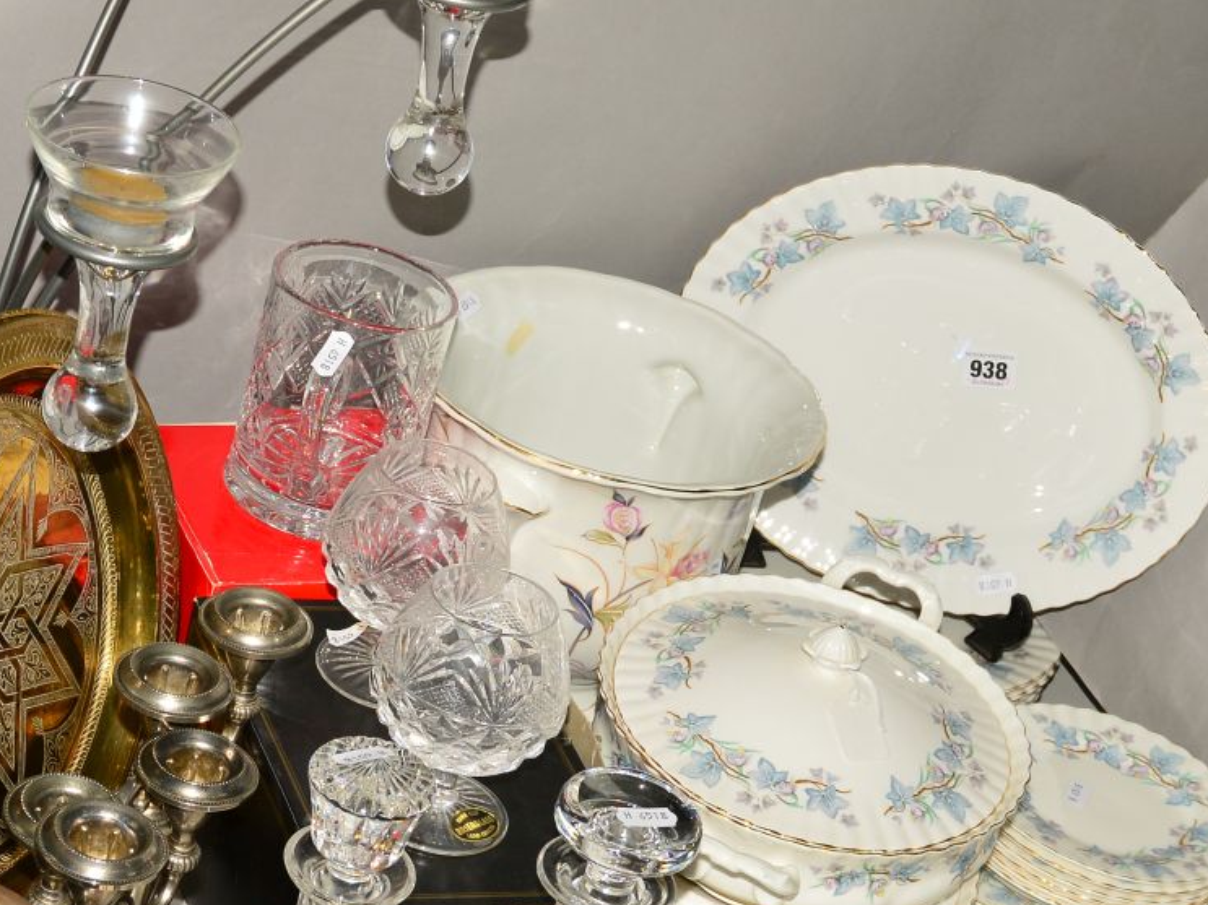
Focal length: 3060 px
(1) Give me the width of the oval ceramic platter located at (976,381), please. A rough figure will do. Tell me briefly.
Solution: Somewhere near 0.3 m.
(2) How far back from the lens is the oval ceramic platter located at (976,381)? A rough figure will do. Tell me briefly.
Solution: Approximately 2.0 m.
